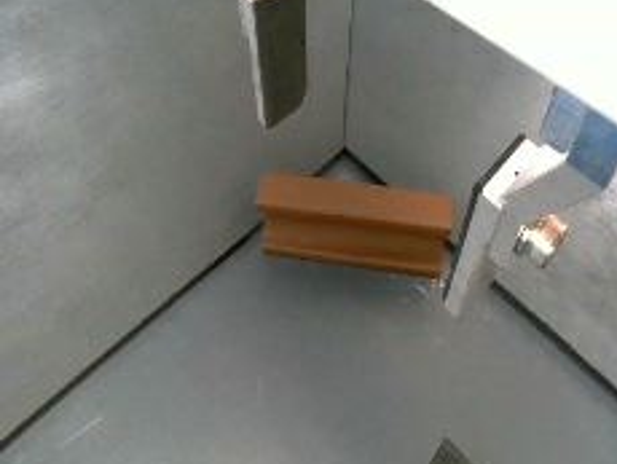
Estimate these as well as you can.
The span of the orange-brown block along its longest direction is 14.4 cm.
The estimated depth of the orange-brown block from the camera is 33.1 cm.
